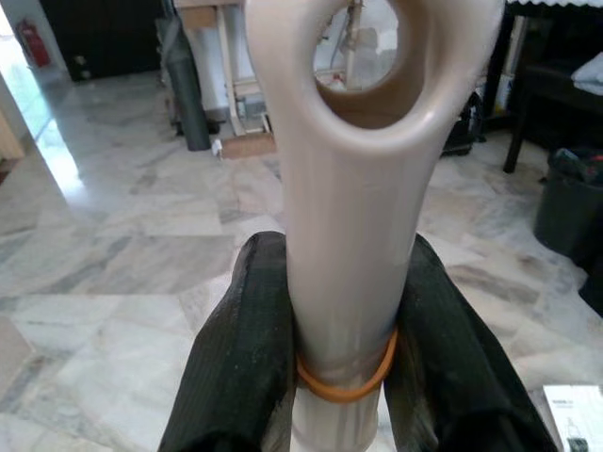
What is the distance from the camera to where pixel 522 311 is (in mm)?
1045

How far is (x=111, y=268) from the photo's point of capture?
49.45 inches

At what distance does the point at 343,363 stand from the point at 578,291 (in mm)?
1298

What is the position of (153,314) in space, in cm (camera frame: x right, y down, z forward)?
(-42.9, 25.7, 108.5)

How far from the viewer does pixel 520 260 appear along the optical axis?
1.210 meters

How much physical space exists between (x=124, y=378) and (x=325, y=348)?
1.034 metres

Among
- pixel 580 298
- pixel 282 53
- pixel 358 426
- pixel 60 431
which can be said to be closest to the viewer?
pixel 282 53

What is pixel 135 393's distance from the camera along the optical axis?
0.901m

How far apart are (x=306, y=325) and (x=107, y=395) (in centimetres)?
102.9

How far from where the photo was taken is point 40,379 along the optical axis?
3.089 feet

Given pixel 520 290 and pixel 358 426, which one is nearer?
pixel 358 426

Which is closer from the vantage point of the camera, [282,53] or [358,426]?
[282,53]

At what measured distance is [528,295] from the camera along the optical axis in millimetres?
1092

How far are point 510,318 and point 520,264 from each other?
0.811 ft

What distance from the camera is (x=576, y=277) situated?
1142mm

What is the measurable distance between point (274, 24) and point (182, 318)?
1.103 metres

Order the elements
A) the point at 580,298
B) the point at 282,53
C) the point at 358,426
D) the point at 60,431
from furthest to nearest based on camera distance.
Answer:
the point at 580,298 → the point at 60,431 → the point at 358,426 → the point at 282,53

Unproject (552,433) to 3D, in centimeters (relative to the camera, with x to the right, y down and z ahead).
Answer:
(50.5, 42.6, 77.8)

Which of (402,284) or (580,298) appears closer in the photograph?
(402,284)

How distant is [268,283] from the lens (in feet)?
0.225

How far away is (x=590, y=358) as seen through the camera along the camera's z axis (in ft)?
3.024

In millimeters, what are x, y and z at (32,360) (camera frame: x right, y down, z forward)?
(-701, 351, 986)

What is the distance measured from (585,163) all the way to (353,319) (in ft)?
4.570
